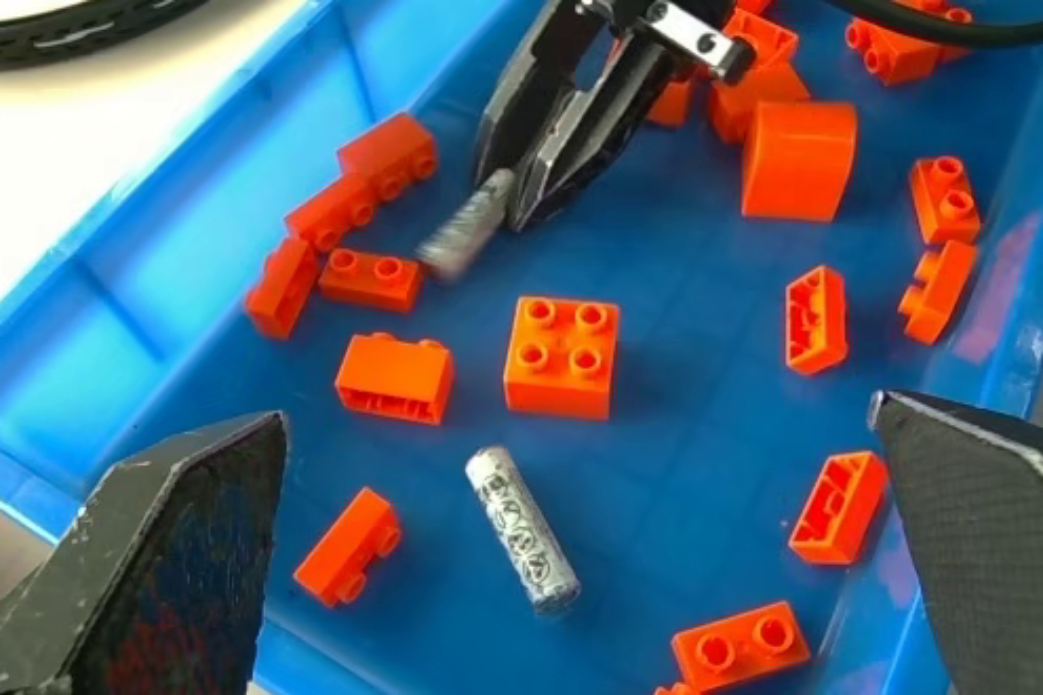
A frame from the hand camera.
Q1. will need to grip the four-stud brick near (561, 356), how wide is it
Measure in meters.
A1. about 0.029 m

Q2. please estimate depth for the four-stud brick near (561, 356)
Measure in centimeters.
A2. about 23.5 cm

